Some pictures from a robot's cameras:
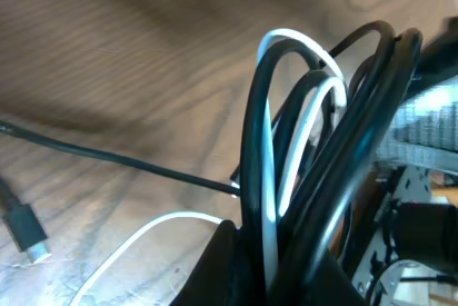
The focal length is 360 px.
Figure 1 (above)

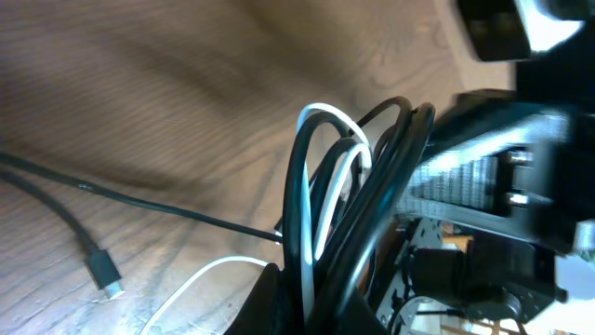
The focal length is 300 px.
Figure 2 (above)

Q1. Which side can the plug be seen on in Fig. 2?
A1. left

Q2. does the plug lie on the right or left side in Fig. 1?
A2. left

